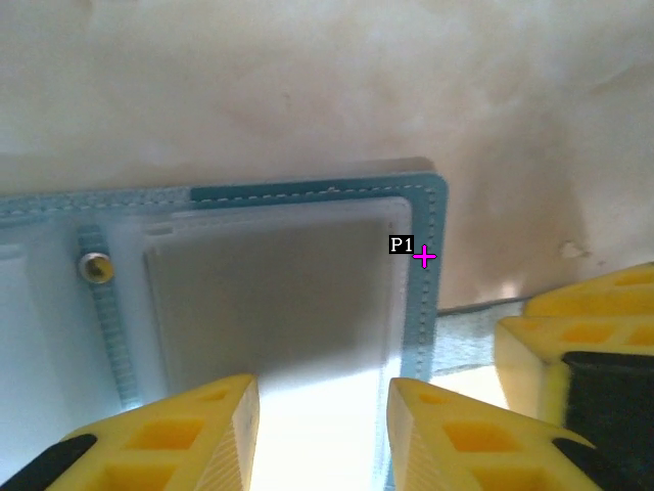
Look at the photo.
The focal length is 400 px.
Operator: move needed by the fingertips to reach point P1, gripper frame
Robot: 2.6 centimeters right, 2.5 centimeters up, 2.2 centimeters forward
